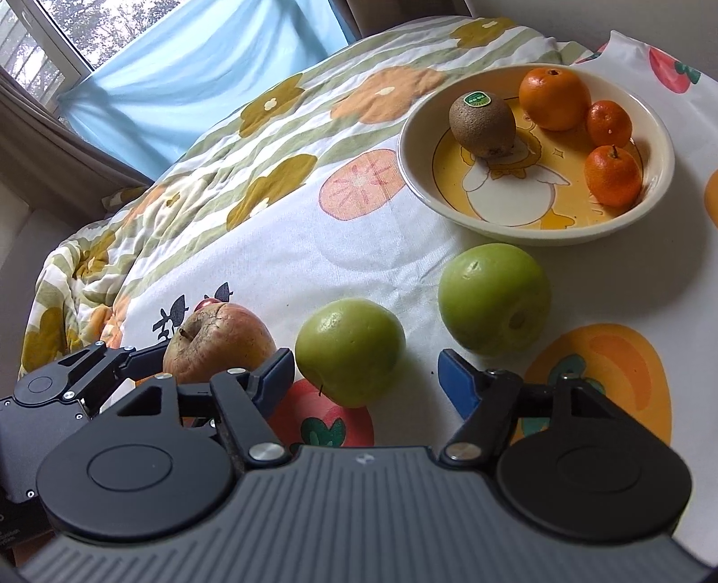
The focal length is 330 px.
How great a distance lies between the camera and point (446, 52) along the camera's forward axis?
2.404 ft

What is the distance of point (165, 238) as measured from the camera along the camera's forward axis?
0.83 meters

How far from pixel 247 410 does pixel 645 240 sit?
0.21 metres

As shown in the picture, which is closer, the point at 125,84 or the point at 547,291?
the point at 547,291

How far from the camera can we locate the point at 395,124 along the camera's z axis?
630 mm

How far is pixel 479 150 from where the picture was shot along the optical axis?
20.8 cm

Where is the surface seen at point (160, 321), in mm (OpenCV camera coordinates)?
(-213, 48, 303)

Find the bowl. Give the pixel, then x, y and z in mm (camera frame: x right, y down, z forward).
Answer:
(417, 180), at (34, -60, 202)

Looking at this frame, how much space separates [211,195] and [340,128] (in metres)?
0.41

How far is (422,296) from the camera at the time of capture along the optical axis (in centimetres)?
19.4

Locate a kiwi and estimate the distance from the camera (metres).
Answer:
[482, 126], 0.199 metres

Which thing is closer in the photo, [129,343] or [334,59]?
[129,343]

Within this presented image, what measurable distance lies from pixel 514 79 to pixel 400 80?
58.6 cm

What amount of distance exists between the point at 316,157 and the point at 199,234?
347mm

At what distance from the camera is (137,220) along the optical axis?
3.056 feet

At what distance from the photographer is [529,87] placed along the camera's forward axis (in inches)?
7.62

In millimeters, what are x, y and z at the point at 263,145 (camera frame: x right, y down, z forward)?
(-274, -358, 841)

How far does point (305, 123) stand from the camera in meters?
0.80

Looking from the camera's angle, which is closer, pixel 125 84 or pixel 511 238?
pixel 511 238
